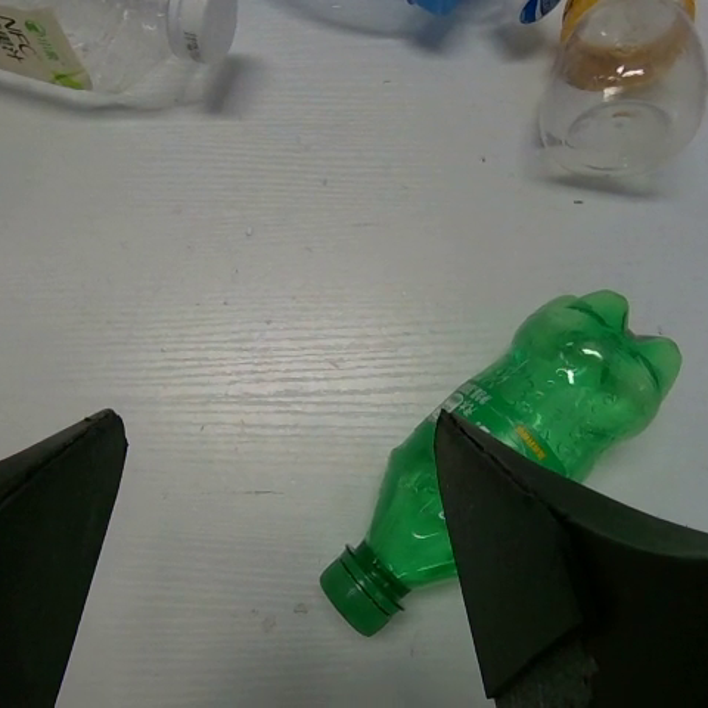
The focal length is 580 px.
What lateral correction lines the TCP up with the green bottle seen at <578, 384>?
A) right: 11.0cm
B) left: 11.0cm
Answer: A)
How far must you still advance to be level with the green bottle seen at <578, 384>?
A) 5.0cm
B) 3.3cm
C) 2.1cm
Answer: A)
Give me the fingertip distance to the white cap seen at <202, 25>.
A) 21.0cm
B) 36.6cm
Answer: A)
